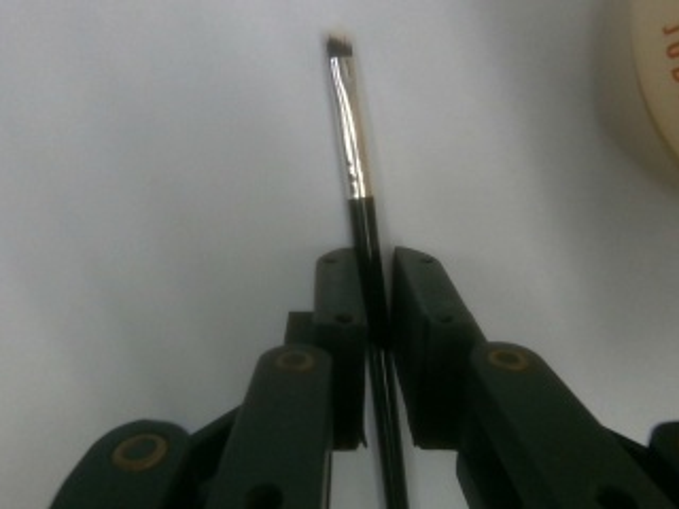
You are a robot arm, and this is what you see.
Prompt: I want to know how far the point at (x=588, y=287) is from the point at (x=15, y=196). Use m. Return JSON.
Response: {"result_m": 0.138}

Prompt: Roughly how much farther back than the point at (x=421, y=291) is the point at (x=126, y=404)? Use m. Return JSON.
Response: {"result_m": 0.036}

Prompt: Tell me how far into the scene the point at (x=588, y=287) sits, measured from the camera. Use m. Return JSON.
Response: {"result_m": 0.112}

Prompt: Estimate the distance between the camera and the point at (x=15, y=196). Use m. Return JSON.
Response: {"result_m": 0.106}

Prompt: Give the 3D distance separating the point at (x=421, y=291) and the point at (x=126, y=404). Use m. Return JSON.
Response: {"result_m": 0.082}

